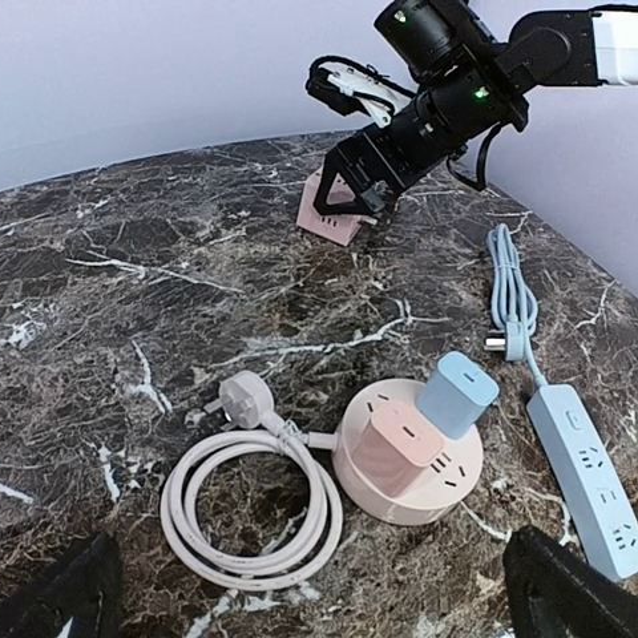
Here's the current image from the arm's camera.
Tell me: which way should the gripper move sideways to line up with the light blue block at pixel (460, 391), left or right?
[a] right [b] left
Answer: [a]
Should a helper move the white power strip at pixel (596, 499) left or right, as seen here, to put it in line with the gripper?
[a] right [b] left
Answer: [b]
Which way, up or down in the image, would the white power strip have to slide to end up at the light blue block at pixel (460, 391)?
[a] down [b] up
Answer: [b]
